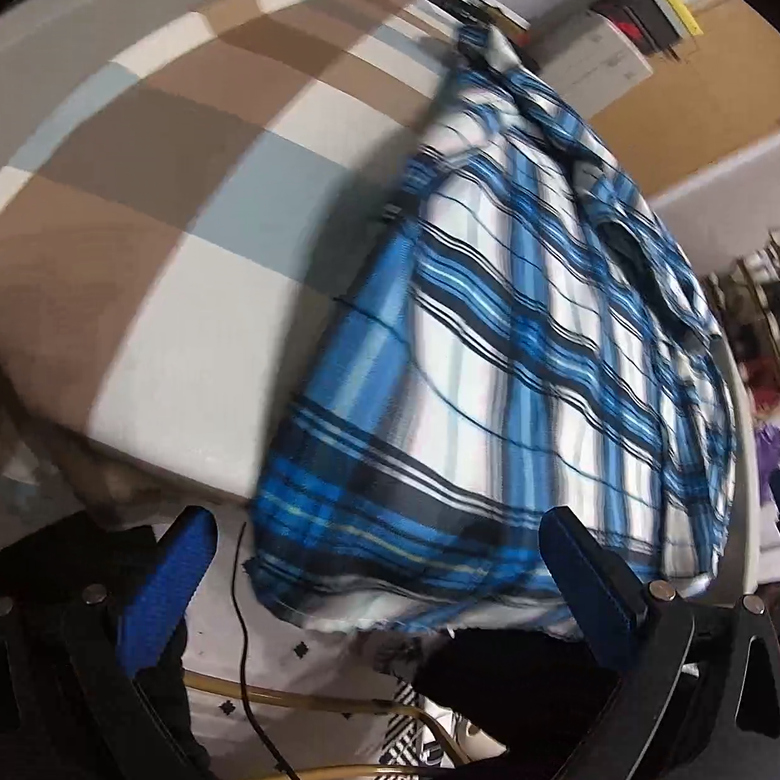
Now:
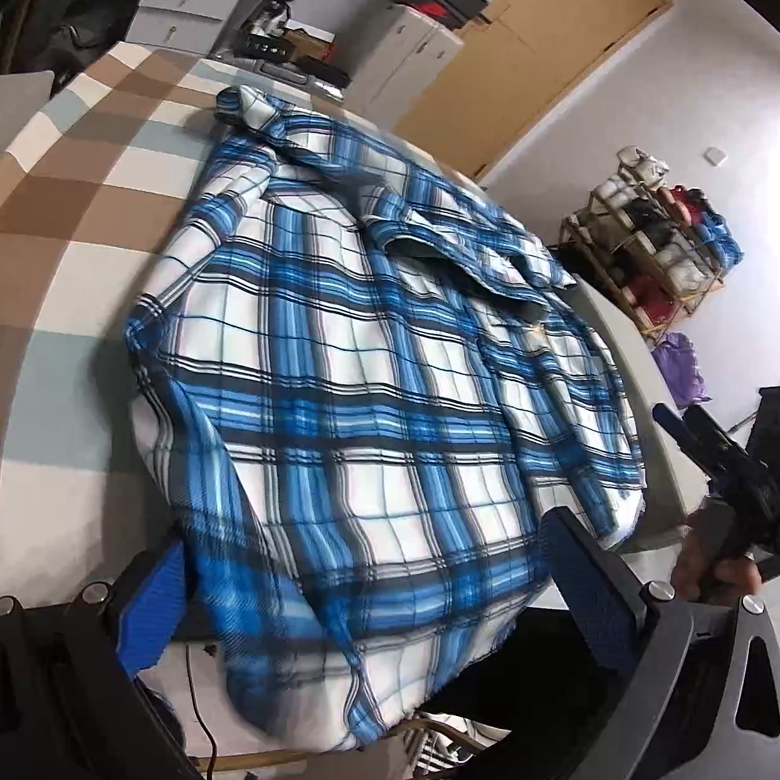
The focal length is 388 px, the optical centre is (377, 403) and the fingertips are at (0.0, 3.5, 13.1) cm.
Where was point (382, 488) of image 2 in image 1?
[580, 441]
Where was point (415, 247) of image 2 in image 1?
[618, 238]
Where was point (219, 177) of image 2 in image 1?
[475, 93]
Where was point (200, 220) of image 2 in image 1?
[473, 113]
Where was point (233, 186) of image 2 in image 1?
[493, 104]
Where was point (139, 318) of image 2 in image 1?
[427, 166]
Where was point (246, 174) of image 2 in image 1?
[498, 102]
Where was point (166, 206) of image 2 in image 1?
[410, 96]
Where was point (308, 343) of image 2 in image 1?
[540, 274]
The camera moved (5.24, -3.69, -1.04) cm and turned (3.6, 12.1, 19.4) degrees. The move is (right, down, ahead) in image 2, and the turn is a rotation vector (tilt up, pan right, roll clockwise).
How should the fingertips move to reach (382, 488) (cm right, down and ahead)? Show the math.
Match in image 1: (580, 441)
Lens distortion: too large to triangulate
Depth ≈ 16.8 cm
Right of the camera = (x - centre x) * depth / focal length = (382 - 377) * 16.8 / 388 = 0.2 cm
Down from the camera = (y - centre y) * depth / focal length = (488 - 403) * 16.8 / 388 = 3.7 cm
Offset = (right, down, depth) - fingertips = (0.2, 3.7, 16.8) - (0.0, 3.5, 13.1) = (0.2, 0.2, 3.7) cm
Is that point where the fingertips would close? no
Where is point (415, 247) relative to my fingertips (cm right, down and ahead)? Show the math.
Match in image 1: (618, 238)
Lens distortion: too large to triangulate
Depth ≈ 28.3 cm
Right of the camera ≈ 2.9 cm
Down from the camera ≈ -12.2 cm
Offset = (right, down, depth) - fingertips = (2.9, -12.2, 28.3) - (0.0, 3.5, 13.1) = (2.9, -15.7, 15.2) cm
Is that point where the fingertips would close? no
